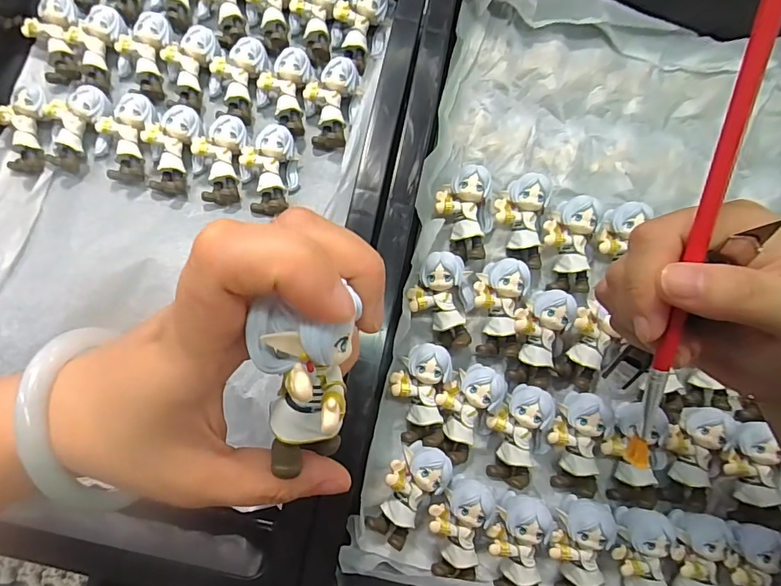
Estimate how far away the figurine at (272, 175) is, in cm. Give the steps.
Endpoints: (263, 128), (281, 212)
Real size ~ 6.4 cm
Size in the image = sqrt((281 - 263)**2 + (212 - 128)**2) = 86 px
Focal length ~ 460 px
Distance = focal length * real size / size in the image = 460 * 6.4 / 86 = 34.2 cm
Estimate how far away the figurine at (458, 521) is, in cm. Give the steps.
Endpoints: (473, 478), (441, 577)
Real size ~ 6.4 cm
Size in the image = sqrt((473 - 441)**2 + (577 - 478)**2) = 104 px
Distance = focal length * real size / size in the image = 460 * 6.4 / 104 = 28.3 cm
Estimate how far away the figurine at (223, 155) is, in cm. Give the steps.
Endpoints: (225, 114), (214, 205)
Real size ~ 6.7 cm
Size in the image = sqrt((225 - 214)**2 + (205 - 114)**2) = 92 px
Distance = focal length * real size / size in the image = 460 * 6.7 / 92 = 33.5 cm
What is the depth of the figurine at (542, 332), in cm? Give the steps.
Endpoints: (555, 289), (522, 383)
Real size ~ 6.5 cm
Size in the image = sqrt((555 - 522)**2 + (383 - 289)**2) = 100 px
Distance = focal length * real size / size in the image = 460 * 6.5 / 100 = 29.9 cm
